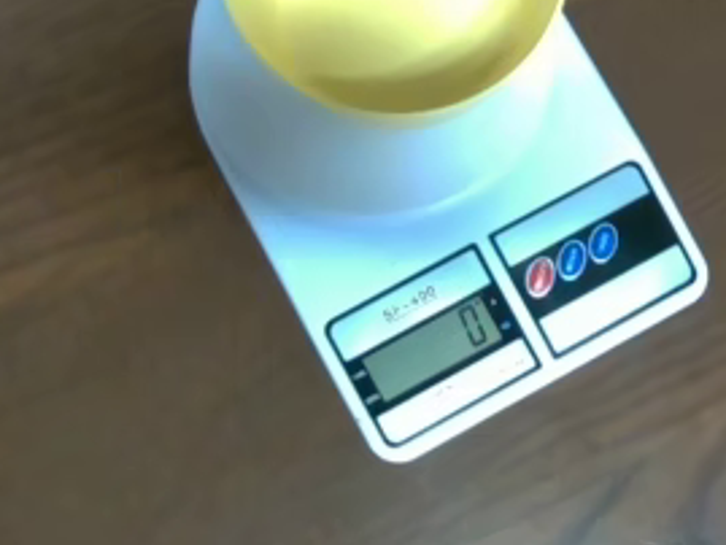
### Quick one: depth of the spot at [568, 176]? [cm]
34.3 cm.

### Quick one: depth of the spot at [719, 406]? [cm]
34.0 cm.

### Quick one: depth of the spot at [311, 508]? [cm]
34.8 cm.

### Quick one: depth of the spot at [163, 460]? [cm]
35.7 cm.

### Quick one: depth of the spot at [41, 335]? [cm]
37.2 cm.

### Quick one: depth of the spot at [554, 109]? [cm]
34.8 cm.

